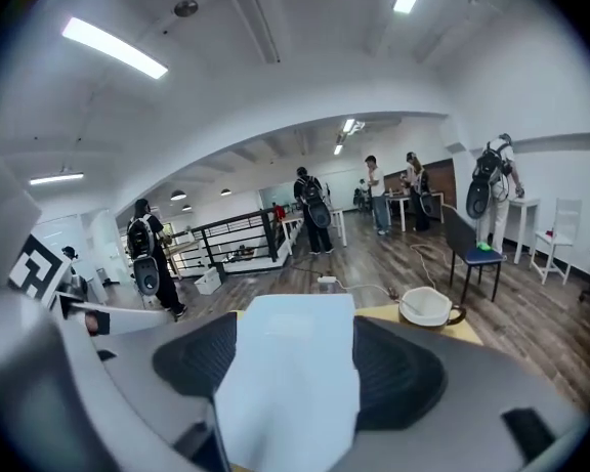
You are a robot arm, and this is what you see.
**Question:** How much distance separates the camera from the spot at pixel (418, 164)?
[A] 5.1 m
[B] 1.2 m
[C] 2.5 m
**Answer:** C

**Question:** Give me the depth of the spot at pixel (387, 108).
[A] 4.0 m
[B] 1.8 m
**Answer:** B

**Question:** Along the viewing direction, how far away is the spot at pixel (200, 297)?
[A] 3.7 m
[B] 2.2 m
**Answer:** B

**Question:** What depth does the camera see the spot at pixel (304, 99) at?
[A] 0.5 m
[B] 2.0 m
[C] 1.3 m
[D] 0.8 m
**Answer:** B

